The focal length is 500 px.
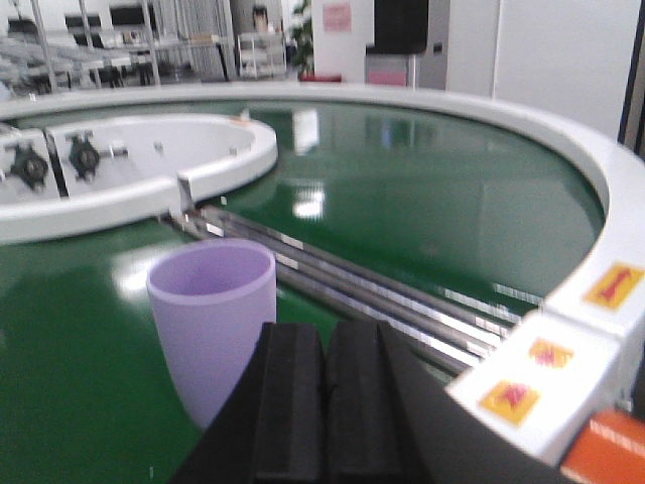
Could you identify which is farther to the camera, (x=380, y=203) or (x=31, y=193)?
(x=31, y=193)

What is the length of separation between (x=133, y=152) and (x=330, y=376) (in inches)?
44.12

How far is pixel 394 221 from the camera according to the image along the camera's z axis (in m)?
0.622

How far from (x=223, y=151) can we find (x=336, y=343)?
3.312 feet

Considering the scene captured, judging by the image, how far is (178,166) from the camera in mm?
1137

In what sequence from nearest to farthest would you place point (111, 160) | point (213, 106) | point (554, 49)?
point (111, 160) → point (213, 106) → point (554, 49)

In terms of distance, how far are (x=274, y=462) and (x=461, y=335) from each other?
35.9 centimetres

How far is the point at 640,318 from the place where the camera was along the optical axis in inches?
13.63

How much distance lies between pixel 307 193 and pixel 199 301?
0.479 meters

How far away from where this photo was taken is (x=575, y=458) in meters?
0.274

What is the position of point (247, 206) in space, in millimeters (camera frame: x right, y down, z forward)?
(-105, -26, 698)

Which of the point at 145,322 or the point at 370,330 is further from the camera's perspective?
the point at 145,322

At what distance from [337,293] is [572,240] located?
0.276 meters

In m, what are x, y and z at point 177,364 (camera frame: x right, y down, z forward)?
(-0.085, 0.082, 0.293)

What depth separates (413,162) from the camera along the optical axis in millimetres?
856

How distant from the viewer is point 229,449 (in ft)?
0.261

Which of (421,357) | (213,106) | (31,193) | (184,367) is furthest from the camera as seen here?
(213,106)

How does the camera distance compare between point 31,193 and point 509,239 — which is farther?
point 31,193

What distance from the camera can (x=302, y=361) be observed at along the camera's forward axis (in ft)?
0.326

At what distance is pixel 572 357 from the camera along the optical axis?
31.0 cm

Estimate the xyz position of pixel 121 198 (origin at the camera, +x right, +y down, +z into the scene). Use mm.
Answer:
(-255, -33, 635)

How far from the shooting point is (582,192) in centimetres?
68.8

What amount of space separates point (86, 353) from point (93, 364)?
1.9 cm
